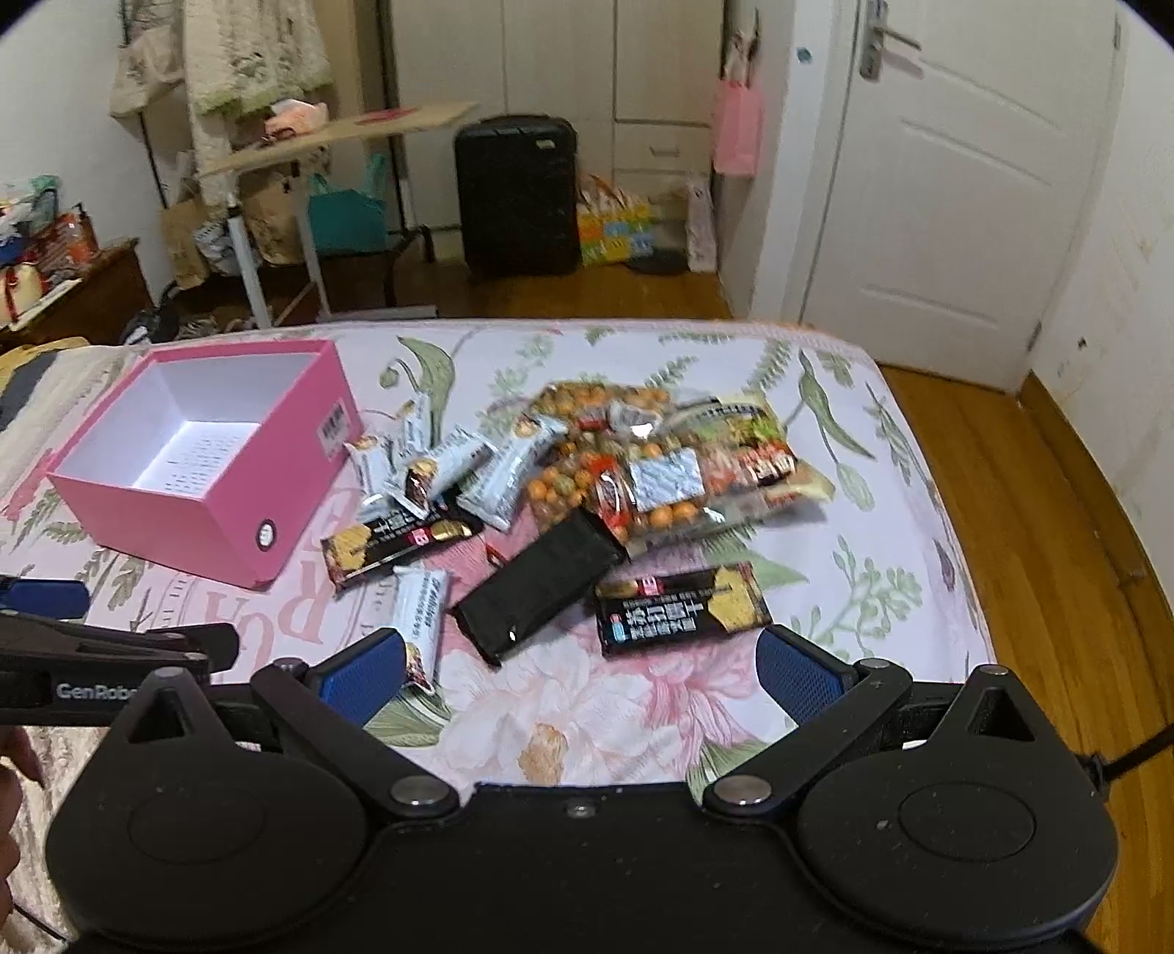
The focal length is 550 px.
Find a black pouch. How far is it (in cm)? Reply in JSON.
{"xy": [540, 584], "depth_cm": 35.8}
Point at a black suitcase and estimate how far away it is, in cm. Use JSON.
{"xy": [518, 195], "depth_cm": 146.2}
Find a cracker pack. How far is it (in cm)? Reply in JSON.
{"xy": [683, 610], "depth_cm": 35.8}
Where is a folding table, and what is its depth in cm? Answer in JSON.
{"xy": [338, 136], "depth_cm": 81.4}
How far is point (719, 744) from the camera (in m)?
0.31
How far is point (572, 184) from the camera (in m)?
1.47
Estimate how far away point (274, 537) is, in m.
0.39
